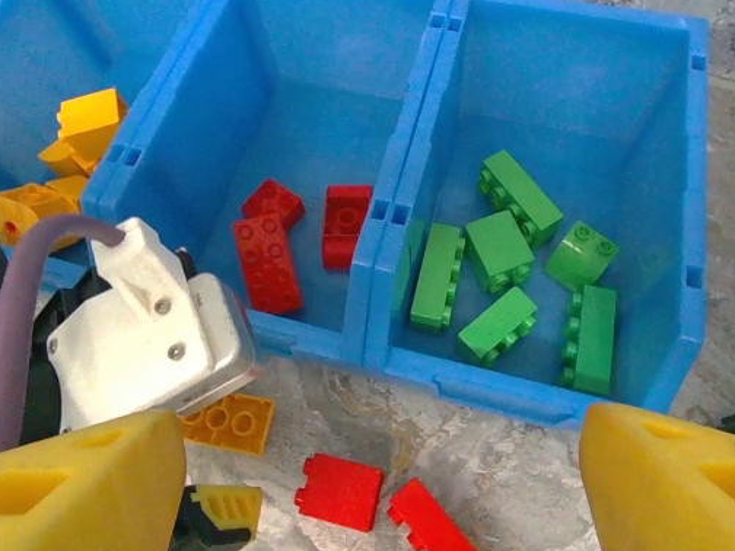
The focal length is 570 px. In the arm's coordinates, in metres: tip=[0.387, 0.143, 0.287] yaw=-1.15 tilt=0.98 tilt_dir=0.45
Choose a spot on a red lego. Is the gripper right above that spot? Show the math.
Red lego: pixel (273, 284)
Where the gripper would land: (405, 517)
Offset right in the picture ≈ -0.080 m
Offset up in the picture ≈ 0.137 m
Picture right, in the arm's axes = (cos(yaw), sin(yaw)) = (cos(-1.15), sin(-1.15)) = (0.408, -0.913)
Picture up, in the arm's axes = (-sin(yaw), cos(yaw)) = (0.913, 0.408)
Move = offset right × picture right + offset up × picture up = -0.080 × (0.408, -0.913) + 0.137 × (0.913, 0.408) = (0.092, 0.129) m
Goal = tip + move = (0.387, 0.143) + (0.092, 0.129) = (0.479, 0.272) m
Length of the move = √(0.092² + 0.129²) = 0.158 m
Lined up (within 0.02 m)? 0.158 ≥ 0.02, so no
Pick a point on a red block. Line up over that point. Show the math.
Red block: pixel (340, 494)
Where the gripper would land: (405, 517)
Offset right in the picture ≈ -0.034 m
Offset up in the picture ≈ 0.011 m
Picture right, in the arm's axes = (cos(yaw), sin(yaw)) = (cos(-1.15), sin(-1.15)) = (0.408, -0.913)
Picture up, in the arm's axes = (-sin(yaw), cos(yaw)) = (0.913, 0.408)
Move = offset right × picture right + offset up × picture up = -0.034 × (0.408, -0.913) + 0.011 × (0.913, 0.408) = (-0.004, 0.036) m
Goal = tip + move = (0.387, 0.143) + (-0.004, 0.036) = (0.383, 0.179) m
Length of the move = √((-0.004)² + 0.036²) = 0.036 m
Lined up before moving (within 0.02 m)? 0.036 ≥ 0.02, so no
